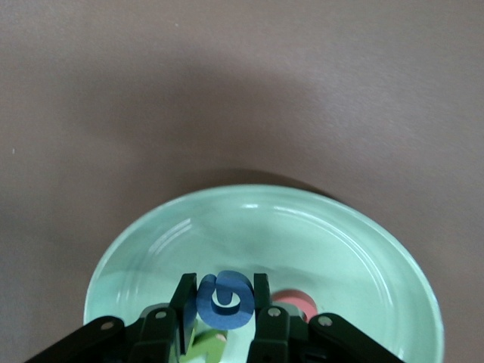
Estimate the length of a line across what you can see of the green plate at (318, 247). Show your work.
Actual size ≈ 16.0 cm
Opposite edges: (111, 245), (429, 285)
Size in pixels = sqrt((429 - 111)^2 + (285 - 245)^2) = 321 px
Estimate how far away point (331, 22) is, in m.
0.14
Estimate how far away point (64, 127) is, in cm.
16.3
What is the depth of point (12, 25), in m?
0.15
